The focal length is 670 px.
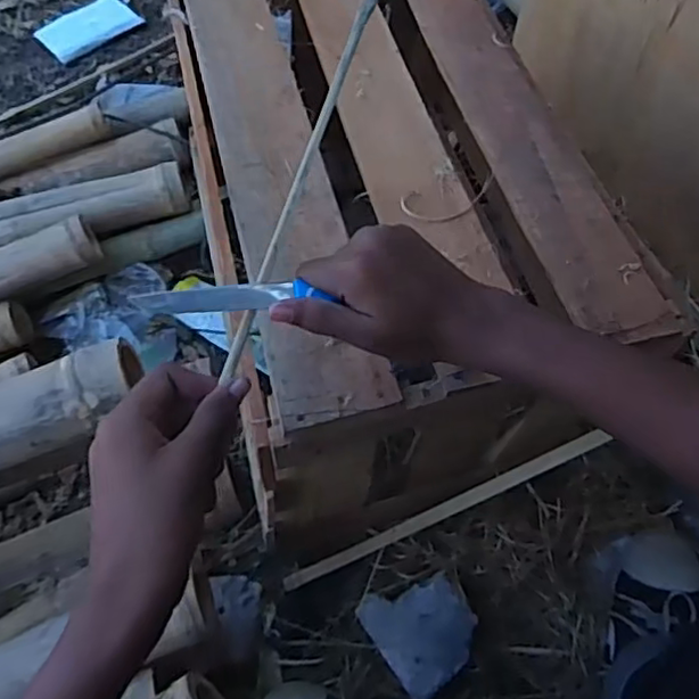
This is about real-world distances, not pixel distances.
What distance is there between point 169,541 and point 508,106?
1.672 feet

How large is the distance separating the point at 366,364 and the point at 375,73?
1.122 feet

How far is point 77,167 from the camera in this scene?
107.0 centimetres

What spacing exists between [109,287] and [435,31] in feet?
1.942

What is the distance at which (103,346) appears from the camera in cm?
65.1

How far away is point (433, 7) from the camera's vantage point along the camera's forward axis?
0.727 metres

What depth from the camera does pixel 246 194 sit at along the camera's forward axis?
1.879 ft

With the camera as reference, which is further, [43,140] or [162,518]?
[43,140]

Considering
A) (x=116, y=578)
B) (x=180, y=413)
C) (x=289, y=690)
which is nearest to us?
(x=116, y=578)

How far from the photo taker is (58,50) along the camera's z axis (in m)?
1.295

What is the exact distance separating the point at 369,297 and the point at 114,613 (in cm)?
19.4

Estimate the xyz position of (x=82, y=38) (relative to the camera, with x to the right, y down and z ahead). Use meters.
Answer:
(-0.513, -0.609, 1.300)

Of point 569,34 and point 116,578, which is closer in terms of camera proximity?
point 116,578

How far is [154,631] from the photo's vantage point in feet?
1.159

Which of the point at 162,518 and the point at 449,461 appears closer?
the point at 162,518

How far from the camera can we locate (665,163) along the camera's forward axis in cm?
81.8

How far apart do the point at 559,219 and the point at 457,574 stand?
39.6 centimetres

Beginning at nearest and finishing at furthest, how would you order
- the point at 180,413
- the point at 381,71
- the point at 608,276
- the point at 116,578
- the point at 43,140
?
the point at 116,578 → the point at 180,413 → the point at 608,276 → the point at 381,71 → the point at 43,140

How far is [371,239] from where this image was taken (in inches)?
15.73

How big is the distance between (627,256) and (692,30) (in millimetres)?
359

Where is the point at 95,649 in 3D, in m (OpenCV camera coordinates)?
(-0.108, 0.128, 0.328)

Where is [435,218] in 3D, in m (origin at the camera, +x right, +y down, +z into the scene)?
(0.076, -0.116, 0.570)

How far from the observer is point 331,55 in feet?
2.244
